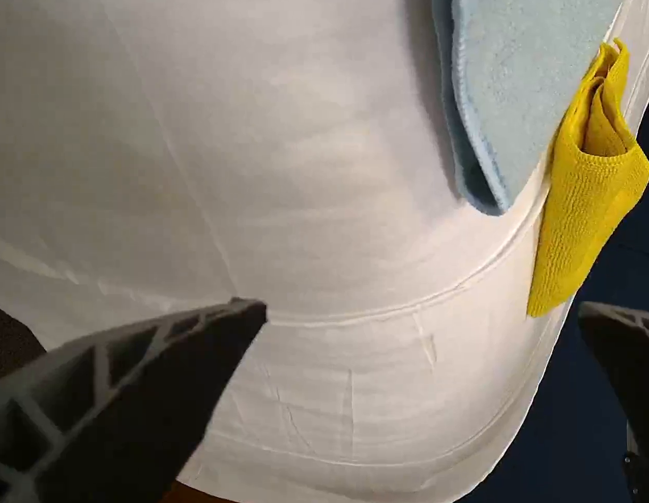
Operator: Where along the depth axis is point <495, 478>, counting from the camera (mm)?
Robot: approximately 1207mm
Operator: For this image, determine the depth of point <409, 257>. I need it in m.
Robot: approximately 0.190m
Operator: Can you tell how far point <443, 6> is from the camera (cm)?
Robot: approximately 12.0cm
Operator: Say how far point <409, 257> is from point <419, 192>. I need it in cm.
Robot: approximately 3.0cm
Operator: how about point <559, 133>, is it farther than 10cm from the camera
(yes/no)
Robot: yes
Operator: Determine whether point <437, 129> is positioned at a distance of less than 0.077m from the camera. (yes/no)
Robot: no
